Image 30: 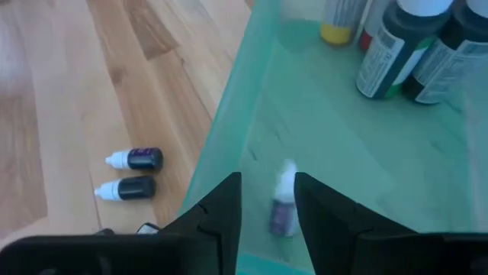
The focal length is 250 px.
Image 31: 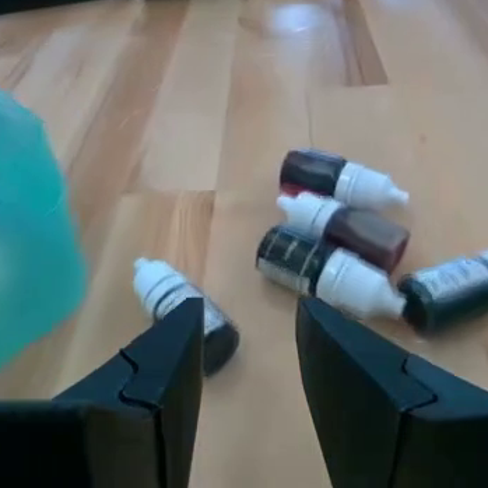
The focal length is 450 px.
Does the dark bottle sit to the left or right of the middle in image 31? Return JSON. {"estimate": "right"}
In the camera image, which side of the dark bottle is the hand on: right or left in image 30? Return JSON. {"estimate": "right"}
